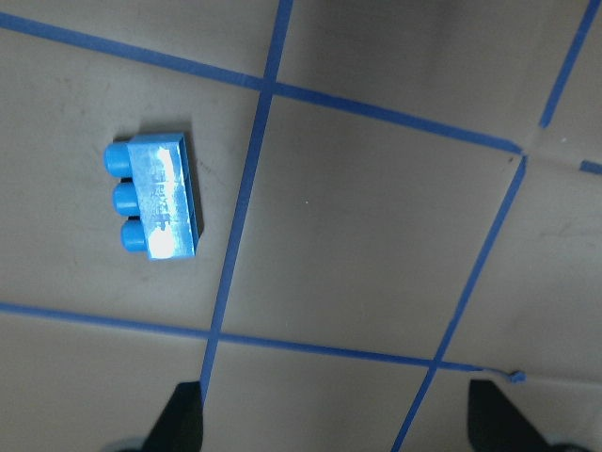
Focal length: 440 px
How far must I translate sideways so my jaws align with the blue brick at pixel (161,195)?
[A] 12 cm right [B] 12 cm left
B

I want to know how far the blue brick at pixel (161,195) is from the camera.
[A] 14 cm [B] 21 cm [C] 33 cm
C

